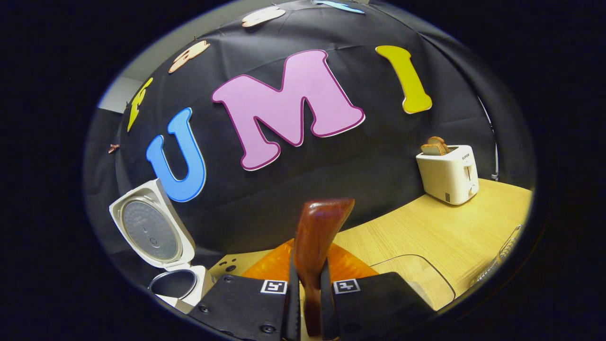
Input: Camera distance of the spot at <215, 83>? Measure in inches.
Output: Roughly 12 in from the viewpoint.
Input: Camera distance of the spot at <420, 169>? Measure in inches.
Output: Roughly 16 in from the viewpoint.
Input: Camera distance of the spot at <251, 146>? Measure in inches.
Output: Roughly 15 in from the viewpoint.
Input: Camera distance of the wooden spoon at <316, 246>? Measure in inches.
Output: Roughly 3 in from the viewpoint.
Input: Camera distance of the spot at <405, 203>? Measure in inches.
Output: Roughly 19 in from the viewpoint.
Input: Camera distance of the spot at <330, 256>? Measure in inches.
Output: Roughly 4 in from the viewpoint.
